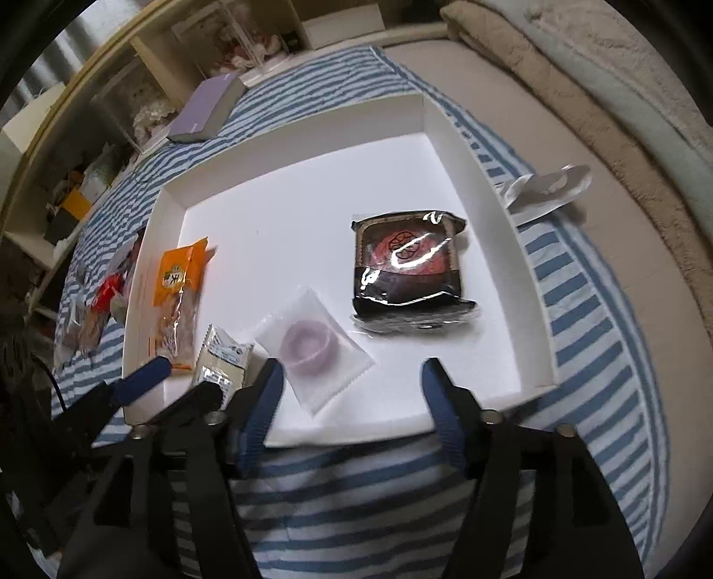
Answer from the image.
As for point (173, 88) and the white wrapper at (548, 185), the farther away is point (173, 88).
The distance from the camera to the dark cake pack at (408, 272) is 16.2 cm.
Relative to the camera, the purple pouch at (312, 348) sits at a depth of 18.5 cm.
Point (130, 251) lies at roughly 27.9 cm from the camera.
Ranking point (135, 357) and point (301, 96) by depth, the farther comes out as point (301, 96).
